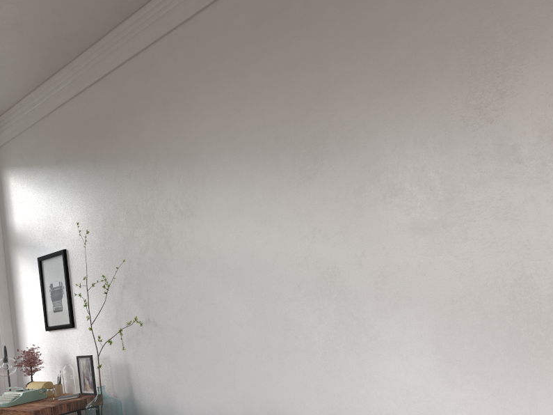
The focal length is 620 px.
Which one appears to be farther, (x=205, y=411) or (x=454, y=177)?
(x=205, y=411)

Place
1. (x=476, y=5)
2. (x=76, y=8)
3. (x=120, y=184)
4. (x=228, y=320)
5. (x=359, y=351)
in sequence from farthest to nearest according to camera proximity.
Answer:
(x=120, y=184) > (x=76, y=8) > (x=228, y=320) > (x=359, y=351) > (x=476, y=5)

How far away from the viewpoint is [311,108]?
13.2 feet

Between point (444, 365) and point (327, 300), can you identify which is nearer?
point (444, 365)

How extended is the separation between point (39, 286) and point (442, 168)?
514cm

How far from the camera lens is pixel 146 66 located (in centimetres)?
536

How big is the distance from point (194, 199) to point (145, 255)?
0.85m

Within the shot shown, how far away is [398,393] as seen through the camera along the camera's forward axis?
353 centimetres

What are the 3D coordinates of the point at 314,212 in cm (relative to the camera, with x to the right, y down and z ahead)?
(25, 3, 399)

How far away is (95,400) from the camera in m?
5.34

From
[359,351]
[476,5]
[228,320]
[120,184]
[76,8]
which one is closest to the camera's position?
[476,5]

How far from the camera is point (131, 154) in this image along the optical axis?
218 inches

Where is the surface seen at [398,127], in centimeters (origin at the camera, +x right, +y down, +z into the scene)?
(70, -45, 354)

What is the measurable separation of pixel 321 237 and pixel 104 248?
2734 millimetres

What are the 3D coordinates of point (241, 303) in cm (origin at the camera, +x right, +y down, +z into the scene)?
(-26, 71, 451)

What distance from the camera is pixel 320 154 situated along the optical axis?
396 centimetres

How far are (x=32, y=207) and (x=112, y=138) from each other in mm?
1856

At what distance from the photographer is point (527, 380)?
2989mm

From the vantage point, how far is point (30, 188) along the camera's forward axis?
7.03 meters

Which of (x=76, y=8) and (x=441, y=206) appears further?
(x=76, y=8)

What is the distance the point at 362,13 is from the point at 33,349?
495cm

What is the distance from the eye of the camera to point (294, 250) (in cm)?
412

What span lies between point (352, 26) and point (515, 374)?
2199mm
